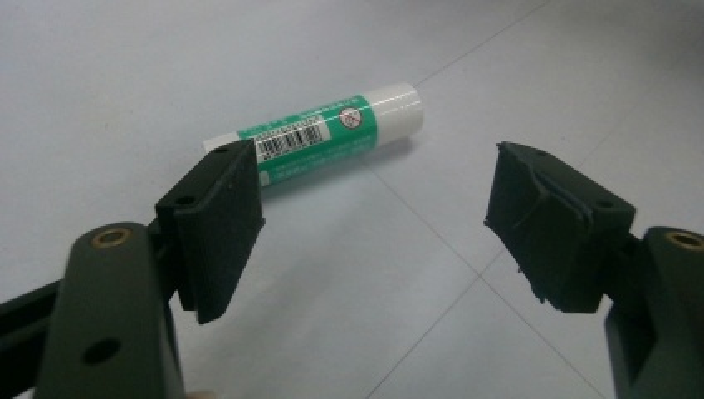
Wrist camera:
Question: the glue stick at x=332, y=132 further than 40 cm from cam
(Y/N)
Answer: N

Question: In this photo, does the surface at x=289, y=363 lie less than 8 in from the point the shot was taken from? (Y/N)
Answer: Y

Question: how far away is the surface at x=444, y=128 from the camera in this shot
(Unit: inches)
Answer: That's 7.4 in.

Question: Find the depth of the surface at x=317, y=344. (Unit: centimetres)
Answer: Depth: 13.1 cm.

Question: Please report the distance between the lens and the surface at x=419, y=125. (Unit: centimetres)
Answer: Somewhere near 16.9 cm.

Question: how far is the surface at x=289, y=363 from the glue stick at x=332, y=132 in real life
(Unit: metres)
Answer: Straight line: 0.090 m.

